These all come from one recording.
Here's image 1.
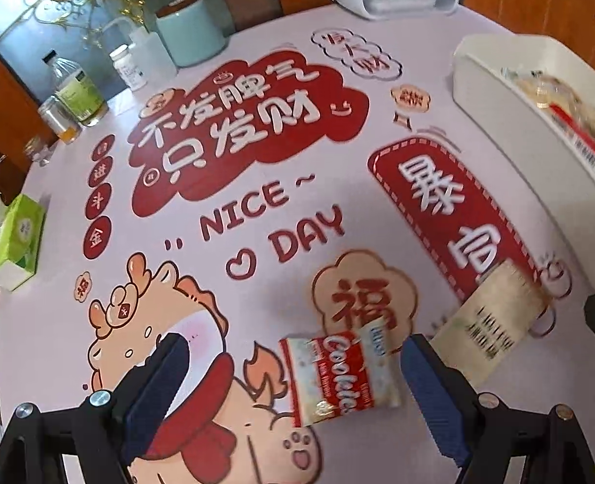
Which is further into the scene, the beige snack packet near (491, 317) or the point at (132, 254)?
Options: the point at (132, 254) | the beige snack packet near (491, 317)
the point at (132, 254)

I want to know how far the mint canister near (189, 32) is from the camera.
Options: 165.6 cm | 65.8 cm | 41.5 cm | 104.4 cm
41.5 cm

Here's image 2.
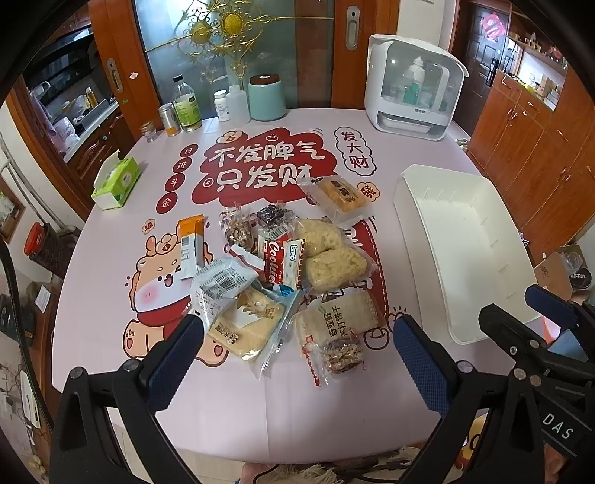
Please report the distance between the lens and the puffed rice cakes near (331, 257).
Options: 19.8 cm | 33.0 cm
33.0 cm

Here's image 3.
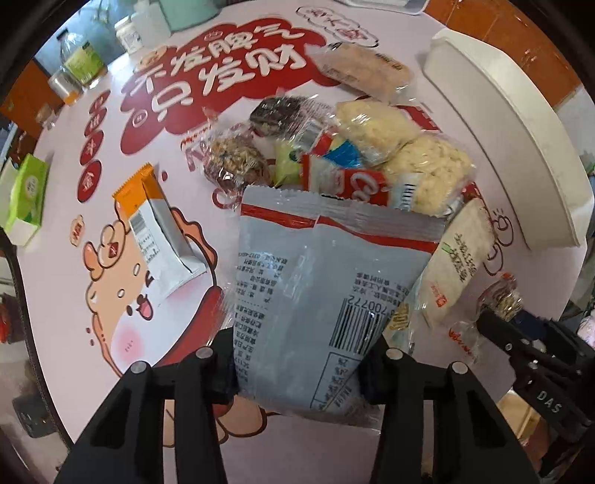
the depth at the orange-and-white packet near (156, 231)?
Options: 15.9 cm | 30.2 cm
15.9 cm

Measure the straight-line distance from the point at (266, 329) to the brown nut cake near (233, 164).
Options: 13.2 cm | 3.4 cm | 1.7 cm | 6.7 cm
13.2 cm

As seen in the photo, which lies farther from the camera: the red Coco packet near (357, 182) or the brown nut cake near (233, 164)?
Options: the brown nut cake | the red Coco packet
the brown nut cake

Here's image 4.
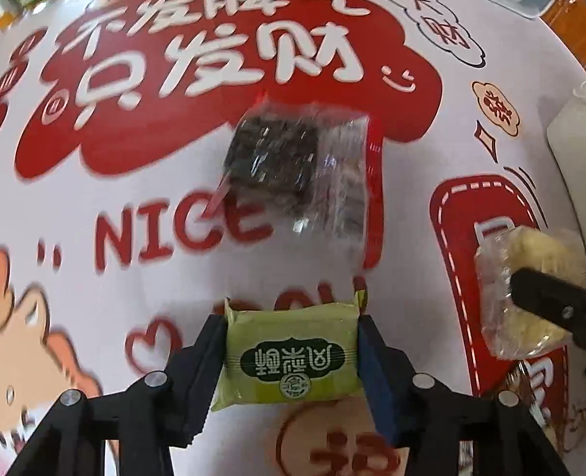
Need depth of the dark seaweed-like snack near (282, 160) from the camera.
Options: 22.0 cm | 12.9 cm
12.9 cm

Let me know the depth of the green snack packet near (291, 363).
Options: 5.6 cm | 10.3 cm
10.3 cm

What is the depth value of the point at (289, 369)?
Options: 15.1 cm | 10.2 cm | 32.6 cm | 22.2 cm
10.2 cm

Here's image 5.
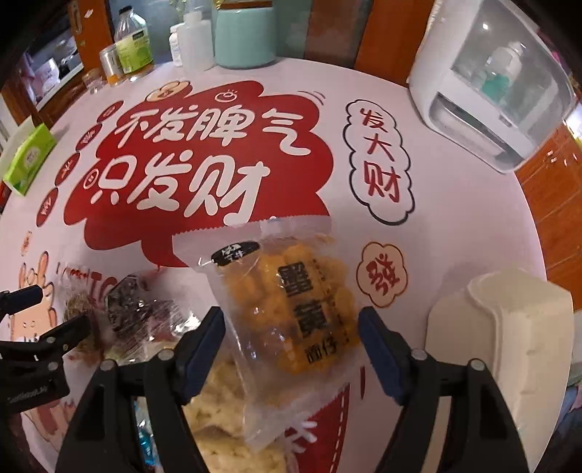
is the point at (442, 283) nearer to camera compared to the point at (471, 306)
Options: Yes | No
No

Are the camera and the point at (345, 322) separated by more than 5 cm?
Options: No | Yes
Yes

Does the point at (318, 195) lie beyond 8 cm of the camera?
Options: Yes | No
Yes

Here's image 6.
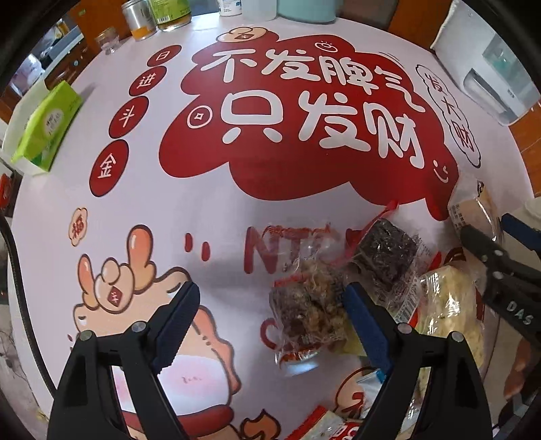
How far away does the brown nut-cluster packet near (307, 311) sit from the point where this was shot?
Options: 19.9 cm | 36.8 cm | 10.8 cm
10.8 cm

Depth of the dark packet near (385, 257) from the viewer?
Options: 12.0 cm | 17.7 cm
12.0 cm

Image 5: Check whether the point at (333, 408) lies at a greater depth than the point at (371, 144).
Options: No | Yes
No

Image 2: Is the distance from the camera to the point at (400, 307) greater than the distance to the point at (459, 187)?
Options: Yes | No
No

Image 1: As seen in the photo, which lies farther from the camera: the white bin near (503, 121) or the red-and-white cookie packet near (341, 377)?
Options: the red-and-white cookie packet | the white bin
the white bin

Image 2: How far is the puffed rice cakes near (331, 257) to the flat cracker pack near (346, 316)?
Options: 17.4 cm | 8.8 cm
8.8 cm

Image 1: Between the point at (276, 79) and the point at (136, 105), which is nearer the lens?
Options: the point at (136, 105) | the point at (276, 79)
the point at (276, 79)

